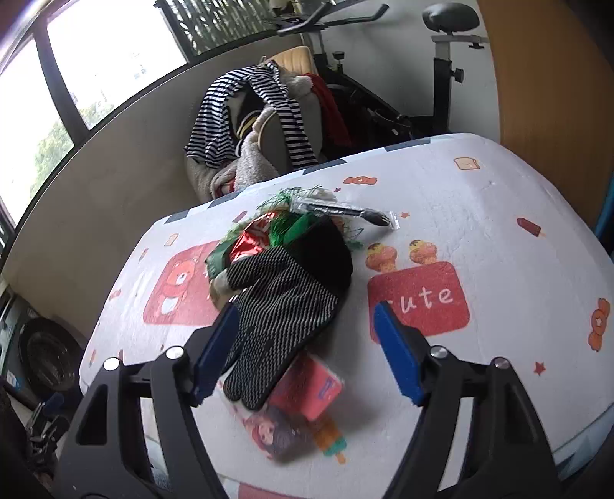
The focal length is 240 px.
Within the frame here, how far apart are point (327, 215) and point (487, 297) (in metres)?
0.174

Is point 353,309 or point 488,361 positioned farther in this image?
point 353,309

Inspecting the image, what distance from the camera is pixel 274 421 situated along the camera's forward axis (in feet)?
0.502

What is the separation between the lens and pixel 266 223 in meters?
0.293

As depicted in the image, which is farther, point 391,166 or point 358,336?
point 391,166

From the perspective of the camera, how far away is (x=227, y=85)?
66.3 cm

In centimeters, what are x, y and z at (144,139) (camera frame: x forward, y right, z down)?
(82.6, -76.4, -50.0)

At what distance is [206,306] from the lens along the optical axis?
1.006 feet

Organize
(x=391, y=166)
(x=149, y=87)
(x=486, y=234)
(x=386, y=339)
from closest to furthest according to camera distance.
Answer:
(x=386, y=339), (x=486, y=234), (x=391, y=166), (x=149, y=87)

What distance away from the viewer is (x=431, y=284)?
203 millimetres

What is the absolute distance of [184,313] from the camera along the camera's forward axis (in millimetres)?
313

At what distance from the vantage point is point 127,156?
807mm

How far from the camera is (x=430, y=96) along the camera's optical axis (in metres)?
0.812

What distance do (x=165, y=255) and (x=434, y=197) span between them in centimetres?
54.5

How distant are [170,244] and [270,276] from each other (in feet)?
1.324

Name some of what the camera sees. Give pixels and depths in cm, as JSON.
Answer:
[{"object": "dotted glove", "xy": [280, 311], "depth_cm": 19.8}]

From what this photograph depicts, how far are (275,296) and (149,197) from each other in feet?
3.519

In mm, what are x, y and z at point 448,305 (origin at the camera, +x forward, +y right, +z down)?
(181, 127, 53)
